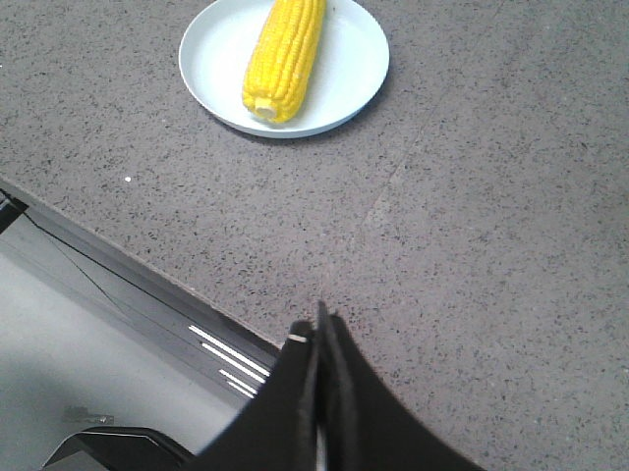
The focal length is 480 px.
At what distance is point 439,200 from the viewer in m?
0.379

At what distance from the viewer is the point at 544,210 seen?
37.6cm

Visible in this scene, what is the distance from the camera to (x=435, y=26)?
0.479 m

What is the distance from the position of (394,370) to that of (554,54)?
0.342 metres

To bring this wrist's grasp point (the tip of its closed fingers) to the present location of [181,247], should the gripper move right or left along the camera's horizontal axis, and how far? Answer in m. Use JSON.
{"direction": "left", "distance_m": 0.098}

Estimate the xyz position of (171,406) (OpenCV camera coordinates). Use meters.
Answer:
(-0.271, 0.354, 0.943)

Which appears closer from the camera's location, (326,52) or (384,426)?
(384,426)

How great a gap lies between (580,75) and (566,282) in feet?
0.705

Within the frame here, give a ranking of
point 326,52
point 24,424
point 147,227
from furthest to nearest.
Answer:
point 24,424 → point 326,52 → point 147,227

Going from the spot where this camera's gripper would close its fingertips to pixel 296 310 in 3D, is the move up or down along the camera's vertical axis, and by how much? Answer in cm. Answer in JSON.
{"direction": "down", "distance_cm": 2.8}

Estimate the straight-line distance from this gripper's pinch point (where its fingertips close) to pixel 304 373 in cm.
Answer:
3.0

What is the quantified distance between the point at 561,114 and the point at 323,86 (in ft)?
0.683

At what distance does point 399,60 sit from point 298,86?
123 mm

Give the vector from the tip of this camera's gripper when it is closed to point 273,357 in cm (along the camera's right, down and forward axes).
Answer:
(-3.0, 6.2, 22.5)

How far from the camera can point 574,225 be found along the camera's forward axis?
0.369 m

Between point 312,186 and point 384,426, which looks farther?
point 312,186

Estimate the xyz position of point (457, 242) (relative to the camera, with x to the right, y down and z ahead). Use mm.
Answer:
(109, 14, 361)

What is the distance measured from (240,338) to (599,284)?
0.258m

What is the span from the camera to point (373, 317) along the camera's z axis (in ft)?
1.088

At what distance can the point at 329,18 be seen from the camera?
0.477 meters

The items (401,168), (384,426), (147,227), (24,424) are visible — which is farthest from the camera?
(24,424)

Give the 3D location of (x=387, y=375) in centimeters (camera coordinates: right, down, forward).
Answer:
(4.9, 9.8, 31.3)

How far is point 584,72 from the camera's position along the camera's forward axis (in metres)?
0.450

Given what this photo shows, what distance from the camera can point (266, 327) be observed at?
0.327 metres

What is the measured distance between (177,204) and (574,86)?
1.193 feet

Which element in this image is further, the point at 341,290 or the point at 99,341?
the point at 99,341

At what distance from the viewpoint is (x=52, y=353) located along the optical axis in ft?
3.196
